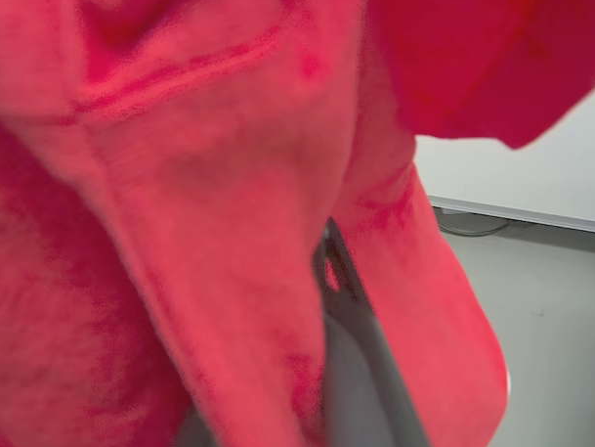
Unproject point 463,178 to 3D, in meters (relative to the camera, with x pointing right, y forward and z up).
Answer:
(0.236, 0.675, 0.065)

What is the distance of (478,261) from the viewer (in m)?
0.73

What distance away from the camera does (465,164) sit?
0.66m

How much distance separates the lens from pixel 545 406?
0.56 metres

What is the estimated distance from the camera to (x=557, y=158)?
610 mm

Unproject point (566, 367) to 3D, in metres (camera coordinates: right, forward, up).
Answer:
(0.338, 0.597, -0.181)

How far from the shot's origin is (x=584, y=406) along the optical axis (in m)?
0.56

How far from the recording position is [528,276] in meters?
0.70

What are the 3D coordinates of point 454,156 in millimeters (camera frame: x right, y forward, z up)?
(218, 656, 93)

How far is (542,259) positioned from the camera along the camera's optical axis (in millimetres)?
720

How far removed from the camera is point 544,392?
57.5 centimetres

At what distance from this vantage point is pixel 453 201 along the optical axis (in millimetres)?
710
